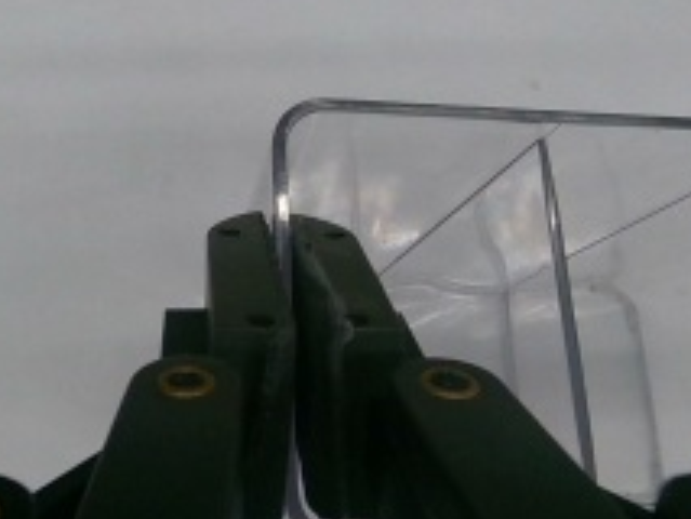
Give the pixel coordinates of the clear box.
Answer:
(579, 303)

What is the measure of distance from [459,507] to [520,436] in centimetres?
1.2

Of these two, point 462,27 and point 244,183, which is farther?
point 462,27

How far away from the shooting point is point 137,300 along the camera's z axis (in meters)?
0.188

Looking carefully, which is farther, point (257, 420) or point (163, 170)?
point (163, 170)

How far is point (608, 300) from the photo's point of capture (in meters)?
0.227

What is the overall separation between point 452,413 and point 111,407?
0.131 meters

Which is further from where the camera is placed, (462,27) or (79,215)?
(462,27)

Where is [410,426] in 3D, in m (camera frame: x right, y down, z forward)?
(0.006, 0.017, 0.072)

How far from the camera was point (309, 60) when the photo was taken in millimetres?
223

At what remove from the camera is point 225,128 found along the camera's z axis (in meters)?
0.209

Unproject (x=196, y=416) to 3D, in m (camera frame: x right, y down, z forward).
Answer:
(-0.015, 0.016, 0.068)

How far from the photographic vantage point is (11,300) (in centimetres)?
17.9

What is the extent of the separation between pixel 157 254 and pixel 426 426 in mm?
138

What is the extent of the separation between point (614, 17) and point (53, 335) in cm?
21.1

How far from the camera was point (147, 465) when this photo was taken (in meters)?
0.061

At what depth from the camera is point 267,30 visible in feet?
0.728

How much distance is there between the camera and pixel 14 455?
6.66 inches
